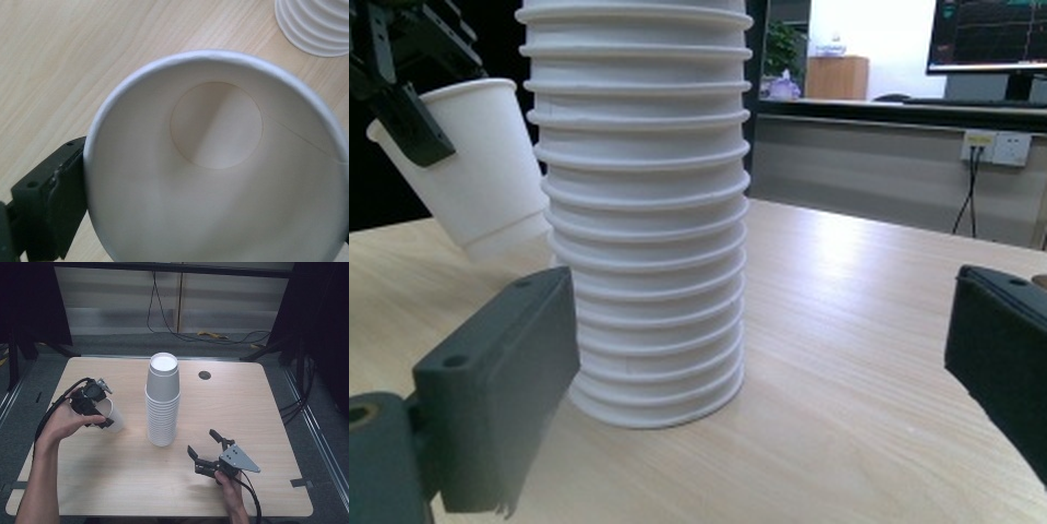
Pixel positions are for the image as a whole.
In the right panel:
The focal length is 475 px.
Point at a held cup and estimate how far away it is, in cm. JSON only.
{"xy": [476, 164], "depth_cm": 27.1}
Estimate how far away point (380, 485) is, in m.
0.05
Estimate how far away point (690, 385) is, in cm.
19.5
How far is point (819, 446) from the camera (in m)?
0.19
